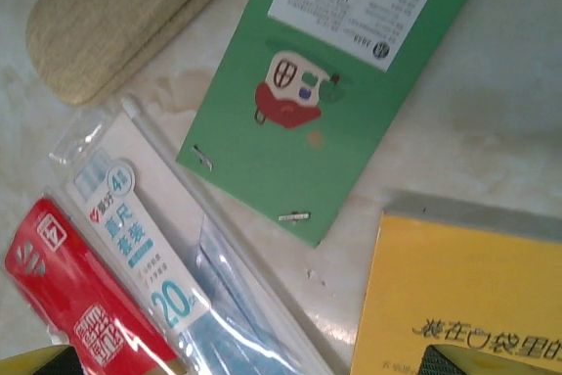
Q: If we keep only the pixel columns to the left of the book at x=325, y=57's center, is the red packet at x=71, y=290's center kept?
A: Yes.
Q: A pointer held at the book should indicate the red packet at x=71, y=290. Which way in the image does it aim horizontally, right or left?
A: Left.
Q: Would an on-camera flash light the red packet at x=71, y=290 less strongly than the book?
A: Yes.
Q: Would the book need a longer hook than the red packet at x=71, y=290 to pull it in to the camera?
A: No.
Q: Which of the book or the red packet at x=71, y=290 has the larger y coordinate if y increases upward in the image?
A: The book.
